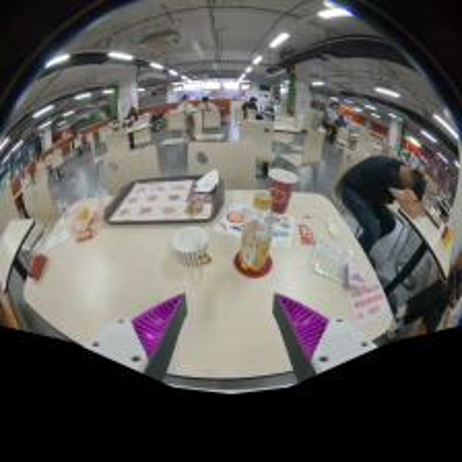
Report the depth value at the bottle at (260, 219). I'd estimate 11.7 inches.
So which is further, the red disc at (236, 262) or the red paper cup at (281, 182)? The red paper cup is further.
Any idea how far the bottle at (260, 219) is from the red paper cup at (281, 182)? The distance is about 9.8 inches.
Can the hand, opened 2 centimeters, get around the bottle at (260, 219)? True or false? False
